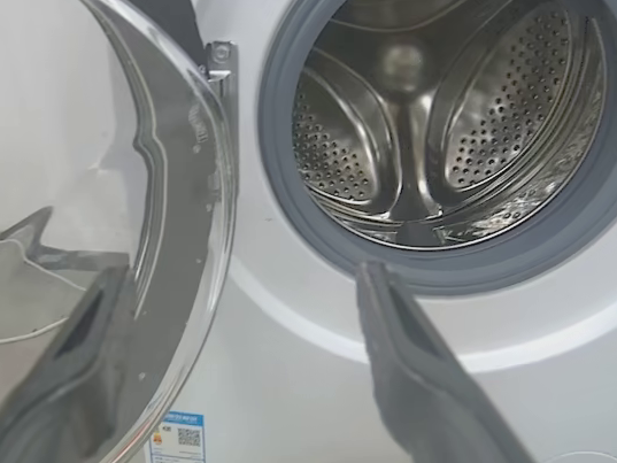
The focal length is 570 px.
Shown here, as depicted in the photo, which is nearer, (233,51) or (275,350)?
(233,51)

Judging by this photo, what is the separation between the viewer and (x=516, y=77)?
51.2 cm

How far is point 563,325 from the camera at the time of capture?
0.573m

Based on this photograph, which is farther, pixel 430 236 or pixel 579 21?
pixel 430 236

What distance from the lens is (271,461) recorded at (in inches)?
25.59

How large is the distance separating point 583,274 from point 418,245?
15.3 centimetres

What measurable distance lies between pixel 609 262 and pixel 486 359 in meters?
0.147

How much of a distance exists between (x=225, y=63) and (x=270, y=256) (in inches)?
7.46

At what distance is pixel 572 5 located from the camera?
0.479 meters

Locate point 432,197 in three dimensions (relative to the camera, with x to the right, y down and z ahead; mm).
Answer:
(120, -33, 568)

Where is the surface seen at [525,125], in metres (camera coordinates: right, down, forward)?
(0.196, -0.096, 0.531)

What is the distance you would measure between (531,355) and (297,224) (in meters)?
0.268

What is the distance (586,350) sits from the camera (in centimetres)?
56.6

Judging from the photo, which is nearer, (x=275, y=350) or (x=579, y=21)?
(x=579, y=21)

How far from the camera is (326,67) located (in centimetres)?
51.3

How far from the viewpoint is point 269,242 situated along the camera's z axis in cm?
55.5

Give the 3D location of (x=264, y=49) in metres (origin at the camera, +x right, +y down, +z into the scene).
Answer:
(-0.038, -0.155, 0.484)

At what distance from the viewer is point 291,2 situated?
0.470 metres

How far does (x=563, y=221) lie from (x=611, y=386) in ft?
0.599

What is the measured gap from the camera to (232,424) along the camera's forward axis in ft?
2.068

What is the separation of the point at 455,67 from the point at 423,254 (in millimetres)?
182
